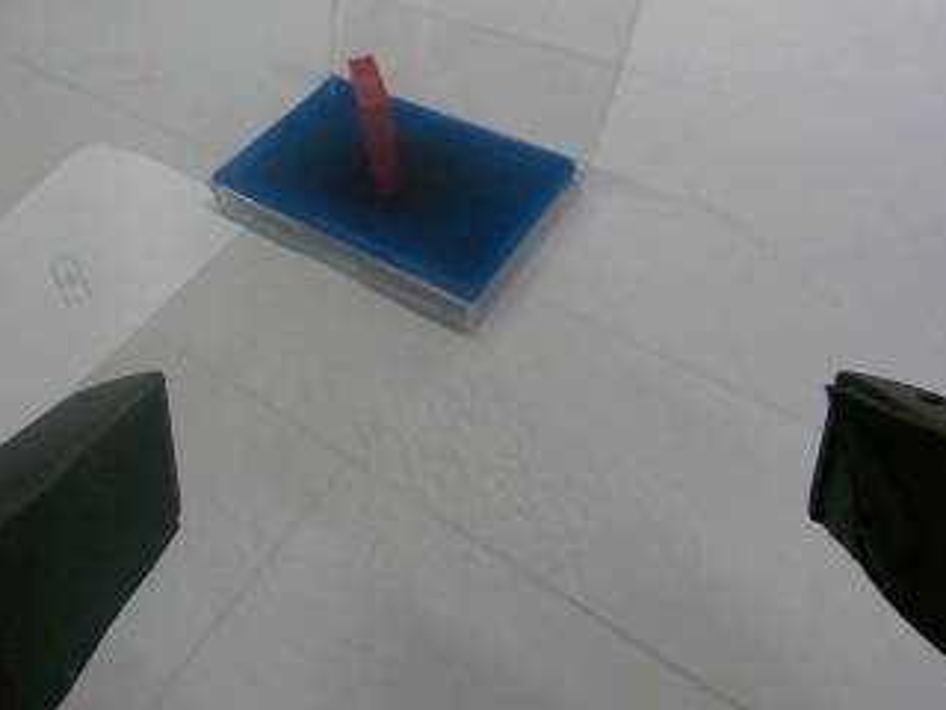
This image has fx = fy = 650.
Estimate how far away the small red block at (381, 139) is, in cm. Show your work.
True span ≈ 5.3 cm
Edges: (365, 58), (393, 197)
Apparent span = √((393 - 365)² + (197 - 58)²) = 142 px
Depth = focal length · true span / apparent span = 650 · 5.3 / 142 = 24.3 cm
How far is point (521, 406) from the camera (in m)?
0.22
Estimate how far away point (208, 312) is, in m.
0.25
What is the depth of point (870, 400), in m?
0.08
